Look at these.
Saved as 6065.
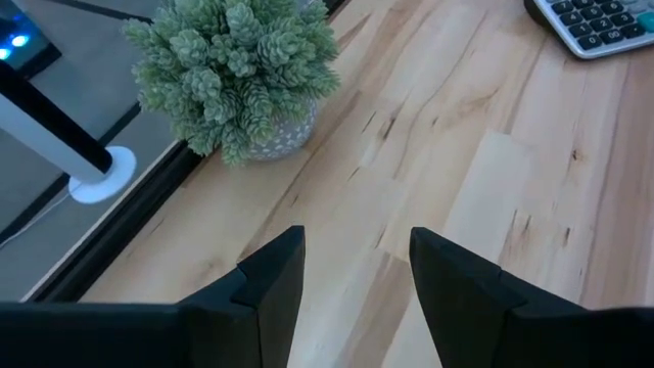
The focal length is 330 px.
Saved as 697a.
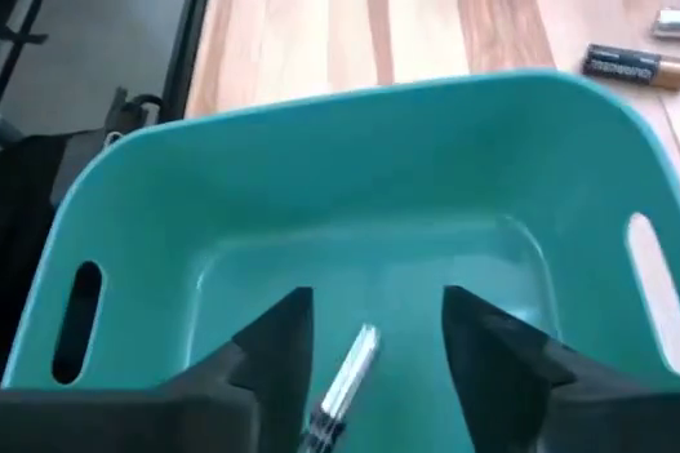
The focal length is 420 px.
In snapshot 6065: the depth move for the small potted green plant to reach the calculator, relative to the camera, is farther
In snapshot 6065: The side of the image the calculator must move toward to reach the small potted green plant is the left.
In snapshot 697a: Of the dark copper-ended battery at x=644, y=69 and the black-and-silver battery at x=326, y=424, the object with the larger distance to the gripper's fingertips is the dark copper-ended battery.
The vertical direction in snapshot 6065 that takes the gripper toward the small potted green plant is up.
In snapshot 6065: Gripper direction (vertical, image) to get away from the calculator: down.
